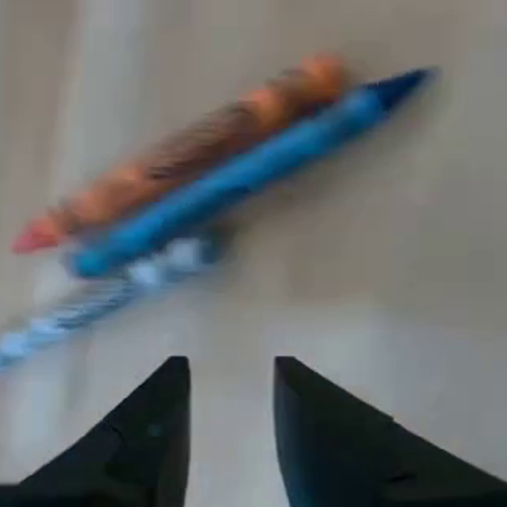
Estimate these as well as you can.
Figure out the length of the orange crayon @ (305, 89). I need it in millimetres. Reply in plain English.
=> Taking its longest dimension, the orange crayon @ (305, 89) measures about 93mm.
